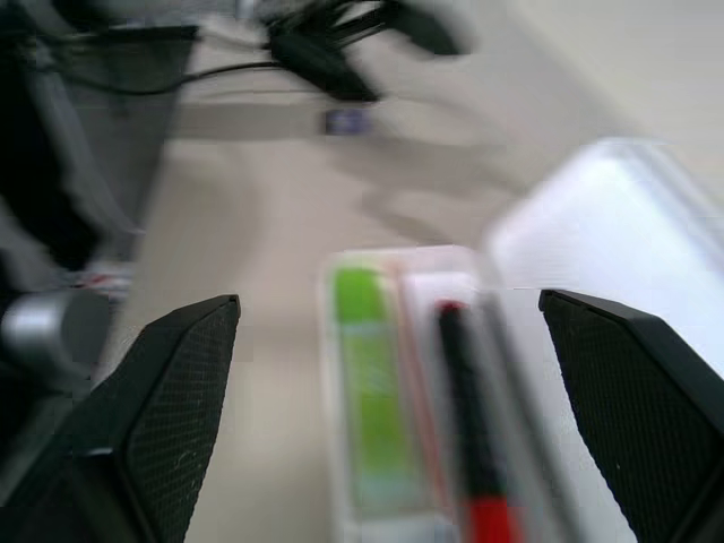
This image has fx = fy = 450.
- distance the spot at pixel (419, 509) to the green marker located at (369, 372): 0.060 m.
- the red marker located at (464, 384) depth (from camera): 0.198 m.
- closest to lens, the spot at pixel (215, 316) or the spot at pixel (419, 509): The spot at pixel (215, 316).
